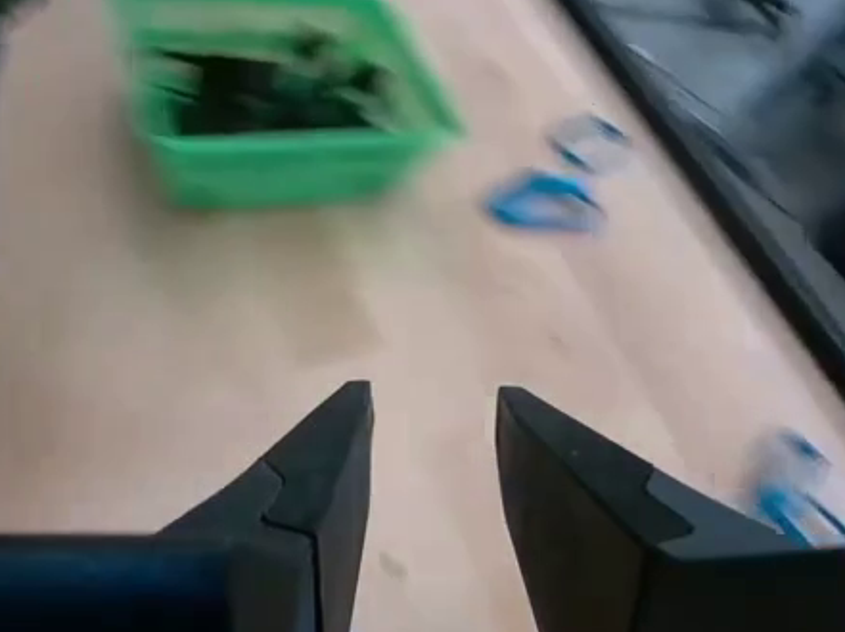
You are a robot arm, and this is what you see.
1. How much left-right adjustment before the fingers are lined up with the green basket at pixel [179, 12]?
0.113 metres to the left.
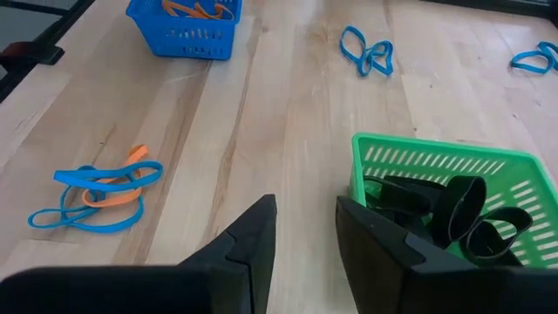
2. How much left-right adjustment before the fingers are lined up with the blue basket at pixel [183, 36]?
0.116 metres to the left.
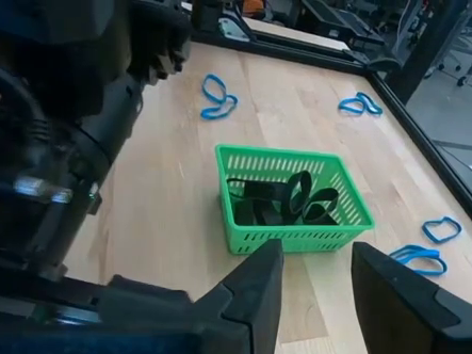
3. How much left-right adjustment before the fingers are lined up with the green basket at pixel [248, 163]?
0.055 metres to the left.
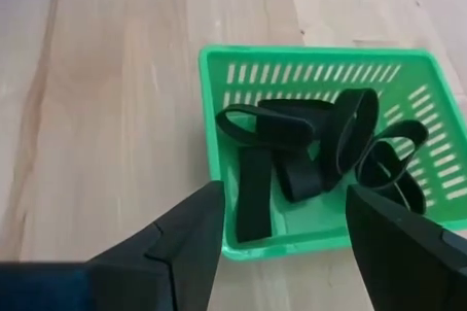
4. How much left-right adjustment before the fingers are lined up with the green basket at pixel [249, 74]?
0.016 metres to the left.
